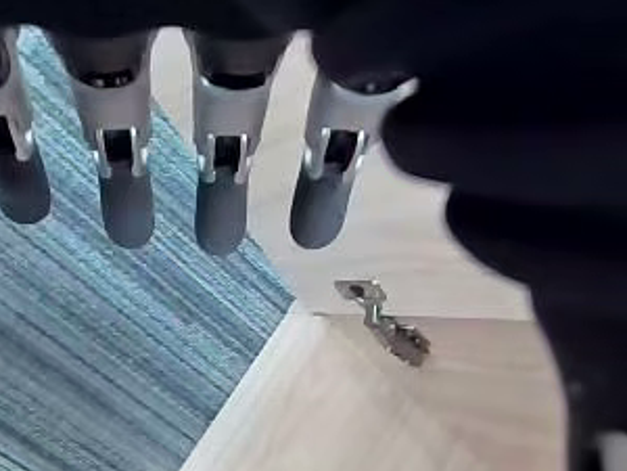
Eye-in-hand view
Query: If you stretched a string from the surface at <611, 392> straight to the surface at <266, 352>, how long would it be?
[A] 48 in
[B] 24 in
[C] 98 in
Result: B
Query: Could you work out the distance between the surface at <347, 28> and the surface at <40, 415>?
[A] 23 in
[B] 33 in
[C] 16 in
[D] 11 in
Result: A
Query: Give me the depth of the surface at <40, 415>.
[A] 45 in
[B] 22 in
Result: B
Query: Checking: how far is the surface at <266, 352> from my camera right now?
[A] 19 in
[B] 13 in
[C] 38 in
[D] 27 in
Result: D
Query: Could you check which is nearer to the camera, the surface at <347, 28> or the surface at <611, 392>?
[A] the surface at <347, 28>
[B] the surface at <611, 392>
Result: A
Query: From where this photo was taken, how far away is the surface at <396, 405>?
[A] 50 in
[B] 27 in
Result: B
